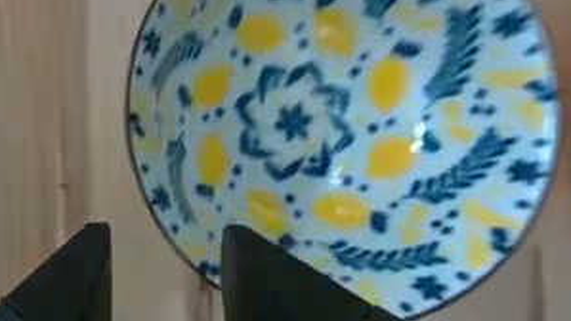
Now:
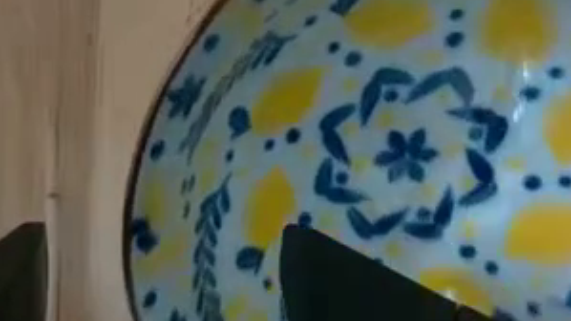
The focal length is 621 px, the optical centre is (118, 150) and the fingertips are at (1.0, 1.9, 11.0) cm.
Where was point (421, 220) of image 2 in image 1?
[312, 165]
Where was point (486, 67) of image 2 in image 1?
[326, 59]
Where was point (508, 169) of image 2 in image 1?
[357, 123]
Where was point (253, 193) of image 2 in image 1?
[200, 148]
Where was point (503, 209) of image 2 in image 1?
[360, 148]
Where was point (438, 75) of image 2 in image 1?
[300, 67]
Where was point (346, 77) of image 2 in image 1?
[245, 73]
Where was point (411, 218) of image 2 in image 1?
[306, 164]
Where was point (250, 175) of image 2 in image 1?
[197, 135]
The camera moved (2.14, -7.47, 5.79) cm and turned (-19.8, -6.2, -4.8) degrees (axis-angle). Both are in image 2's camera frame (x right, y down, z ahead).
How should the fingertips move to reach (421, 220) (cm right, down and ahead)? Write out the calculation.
Same point in image 1: (312, 165)
Lens distortion: small
Corrected for the turn = (312, 165) rotated by (19.8, 6.2, 4.8) degrees = (409, -40)
Parallax in y = -40 - 220 = -260 px
Pixels from centre = -40 - 150 = -190 px
Depth = (focal length · move down - pixels from centre · move ahead) / parallax = (621 · (-7.47) - (-190) · 5.79) / (-260) = (-4638.87 - (-1100.1)) / (-260) = -3538.77 / (-260) = 13.6 cm
Right of the camera = (x - centre x) · depth / focal length = (421 - 118) · 13.6 / 621 = 6.6 cm
Down from the camera = (y - centre y) · depth / focal length = (220 - 150) · 13.6 / 621 = 1.5 cm
Offset = (right, down, depth) - fingertips = (6.6, 1.5, 13.6) - (1.0, 1.9, 11.0) = (5.6, -0.4, 2.6) cm
Between the fingers? no
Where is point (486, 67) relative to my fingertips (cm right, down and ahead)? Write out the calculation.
Same point in image 1: (326, 59)
Lens distortion: small
Corrected for the turn = (326, 59) rotated by (19.8, 6.2, 4.8) degrees = (453, -168)
Parallax in y = -168 - 67 = -235 px
Pixels from centre = -168 - 150 = -318 px
Depth = (focal length · move down - pixels from centre · move ahead) / parallax = (621 · (-7.47) - (-318) · 5.79) / (-235) = (-4638.87 - (-1841.22)) / (-235) = -2797.65 / (-235) = 11.9 cm
Right of the camera = (x - centre x) · depth / focal length = (486 - 118) · 11.9 / 621 = 7.1 cm
Down from the camera = (y - centre y) · depth / focal length = (67 - 150) · 11.9 / 621 = -1.6 cm
Offset = (right, down, depth) - fingertips = (7.1, -1.6, 11.9) - (1.0, 1.9, 11.0) = (6.1, -3.5, 0.9) cm
Between the fingers? no
